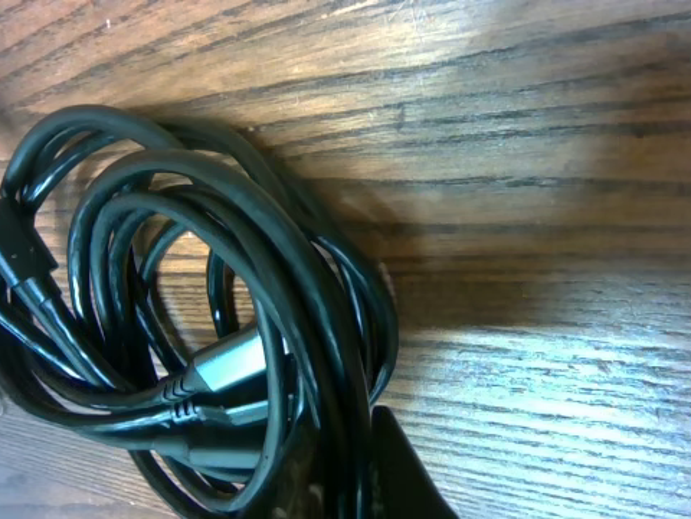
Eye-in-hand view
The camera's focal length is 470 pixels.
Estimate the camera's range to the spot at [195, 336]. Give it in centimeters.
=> 14.6 cm
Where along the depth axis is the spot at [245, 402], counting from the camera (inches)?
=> 4.2 in
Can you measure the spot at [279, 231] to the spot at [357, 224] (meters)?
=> 0.026 m
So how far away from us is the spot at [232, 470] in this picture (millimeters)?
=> 111 mm
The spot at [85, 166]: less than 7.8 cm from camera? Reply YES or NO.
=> NO
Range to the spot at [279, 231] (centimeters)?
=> 8.7 cm
